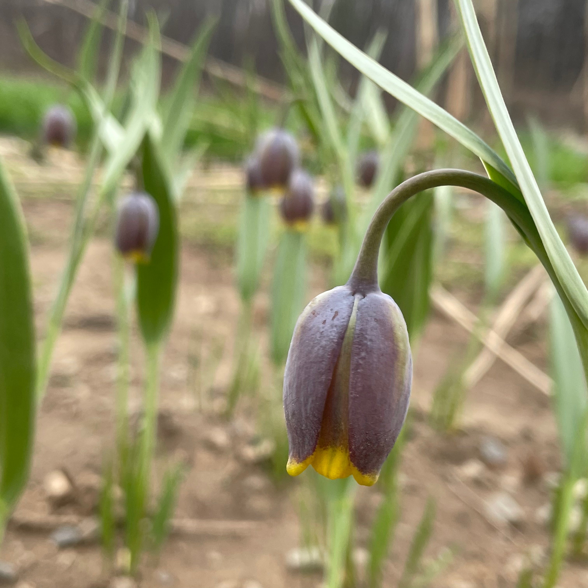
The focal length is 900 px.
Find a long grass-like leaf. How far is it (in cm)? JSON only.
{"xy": [162, 251], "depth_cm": 38.5}
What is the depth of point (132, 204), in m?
0.37
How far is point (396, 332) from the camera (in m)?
0.22
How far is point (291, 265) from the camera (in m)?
0.48
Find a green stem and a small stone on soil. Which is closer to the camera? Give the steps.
Green stem: at (69, 270), depth: about 32.2 cm
Small stone on soil: at (304, 560), depth: about 41.6 cm
Compare the depths: 32.2 < 41.6
Closer to the camera: green stem
